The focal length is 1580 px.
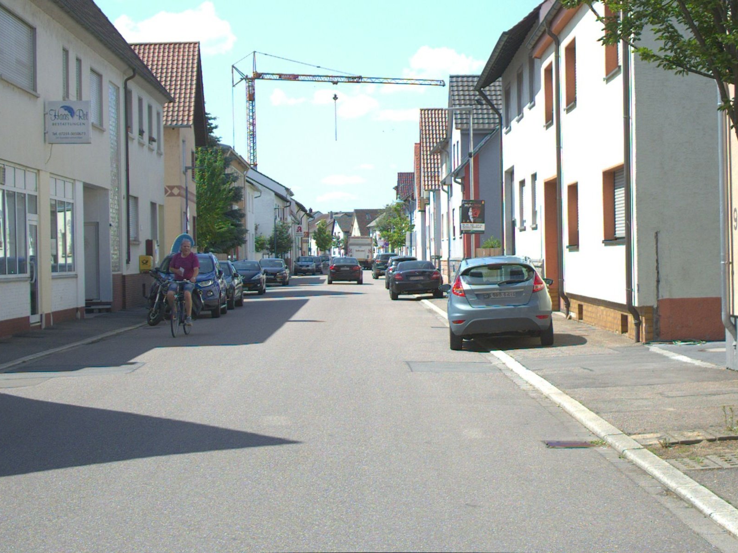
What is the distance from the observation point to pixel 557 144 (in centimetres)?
3785

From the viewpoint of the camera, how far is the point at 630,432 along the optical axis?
13481 millimetres

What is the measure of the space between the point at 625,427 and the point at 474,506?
434 cm

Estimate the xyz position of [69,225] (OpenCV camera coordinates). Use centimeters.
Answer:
(-669, -113, 3540)

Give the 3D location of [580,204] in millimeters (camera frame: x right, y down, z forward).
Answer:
(4447, -1508, 33164)

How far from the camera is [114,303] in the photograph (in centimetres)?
4271

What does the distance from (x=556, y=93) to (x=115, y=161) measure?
1171 centimetres

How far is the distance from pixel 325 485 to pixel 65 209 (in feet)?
81.2

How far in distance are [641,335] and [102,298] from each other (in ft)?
67.0

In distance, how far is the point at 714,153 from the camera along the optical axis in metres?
24.0

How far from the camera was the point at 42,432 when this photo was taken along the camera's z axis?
13.9m

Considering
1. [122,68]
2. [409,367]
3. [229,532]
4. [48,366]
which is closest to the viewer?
[229,532]

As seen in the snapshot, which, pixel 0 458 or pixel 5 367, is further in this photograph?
pixel 5 367

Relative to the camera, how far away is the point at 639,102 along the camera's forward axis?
24.4 metres

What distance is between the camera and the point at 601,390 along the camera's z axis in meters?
17.4

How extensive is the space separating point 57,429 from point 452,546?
21.0 ft

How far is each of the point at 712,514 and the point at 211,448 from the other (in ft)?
14.8

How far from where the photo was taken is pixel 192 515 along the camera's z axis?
9.24 metres

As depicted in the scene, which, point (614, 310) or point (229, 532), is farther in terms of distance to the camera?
point (614, 310)

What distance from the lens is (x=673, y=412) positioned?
1491 cm

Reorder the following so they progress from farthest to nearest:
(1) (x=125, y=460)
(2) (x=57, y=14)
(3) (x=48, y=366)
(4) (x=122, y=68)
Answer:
1. (4) (x=122, y=68)
2. (2) (x=57, y=14)
3. (3) (x=48, y=366)
4. (1) (x=125, y=460)

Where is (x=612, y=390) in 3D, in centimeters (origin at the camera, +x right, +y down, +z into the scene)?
(271, 126, 1755)

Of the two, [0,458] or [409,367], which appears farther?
[409,367]
